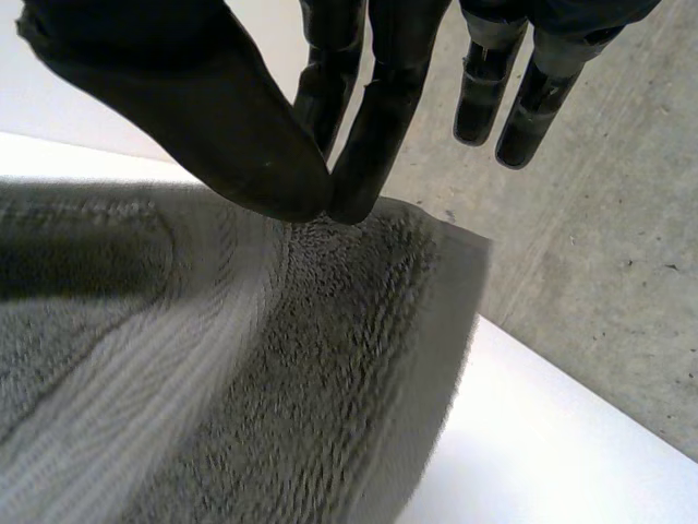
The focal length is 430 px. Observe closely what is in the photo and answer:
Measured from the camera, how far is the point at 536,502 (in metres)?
0.334

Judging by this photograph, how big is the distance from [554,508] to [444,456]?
9.1 cm

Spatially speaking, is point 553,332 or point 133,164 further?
point 133,164

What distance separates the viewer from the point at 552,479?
0.360 meters

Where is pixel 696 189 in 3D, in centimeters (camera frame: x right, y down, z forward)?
(36.7, -7.2, 44.5)

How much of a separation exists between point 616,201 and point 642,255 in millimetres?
69

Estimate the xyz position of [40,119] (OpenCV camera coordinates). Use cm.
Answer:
(-54.4, -24.8, 76.1)

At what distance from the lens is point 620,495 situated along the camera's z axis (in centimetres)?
36.6

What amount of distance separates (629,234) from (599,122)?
0.458 feet

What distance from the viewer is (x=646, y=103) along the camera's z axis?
479mm

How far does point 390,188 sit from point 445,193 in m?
0.113

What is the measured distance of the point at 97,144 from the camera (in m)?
0.814

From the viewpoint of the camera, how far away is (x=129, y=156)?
0.830 meters

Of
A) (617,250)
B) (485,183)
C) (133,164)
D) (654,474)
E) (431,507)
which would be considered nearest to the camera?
(431,507)

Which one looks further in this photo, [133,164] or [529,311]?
[133,164]

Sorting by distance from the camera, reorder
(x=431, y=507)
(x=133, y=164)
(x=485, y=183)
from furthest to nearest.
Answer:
(x=133, y=164)
(x=485, y=183)
(x=431, y=507)

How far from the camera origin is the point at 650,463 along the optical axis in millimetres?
414

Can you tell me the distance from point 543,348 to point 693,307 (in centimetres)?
16.5

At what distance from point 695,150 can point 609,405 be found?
0.292 meters

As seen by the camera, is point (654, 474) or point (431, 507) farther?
point (654, 474)

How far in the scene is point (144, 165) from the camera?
0.810 metres

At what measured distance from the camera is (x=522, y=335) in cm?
57.1

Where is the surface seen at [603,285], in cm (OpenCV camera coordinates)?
(30.6, 3.2, 50.5)
